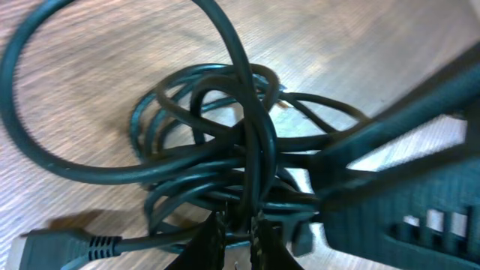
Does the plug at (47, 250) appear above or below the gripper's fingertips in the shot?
below
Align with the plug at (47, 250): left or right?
left
